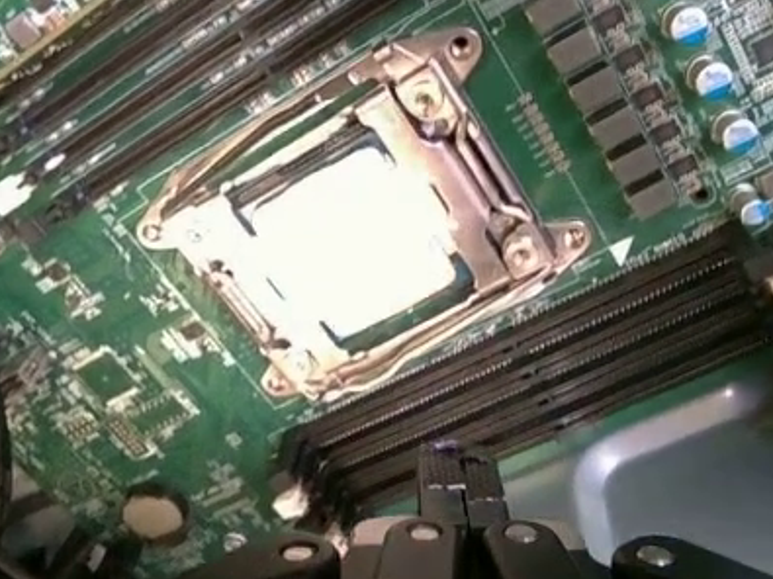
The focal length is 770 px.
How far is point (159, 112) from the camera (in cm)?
18.6
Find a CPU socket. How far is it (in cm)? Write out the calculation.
Location: (361, 223)
Edge pixels: (288, 98), (429, 348)
Apparent size = √((429 - 288)² + (348 - 98)²) = 287 px
Real size ≈ 7.6 cm
Distance = focal length · real size / apparent size = 770 · 7.6 / 287 = 20.4 cm
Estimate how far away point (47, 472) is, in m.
0.248
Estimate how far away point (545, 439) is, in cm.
22.0
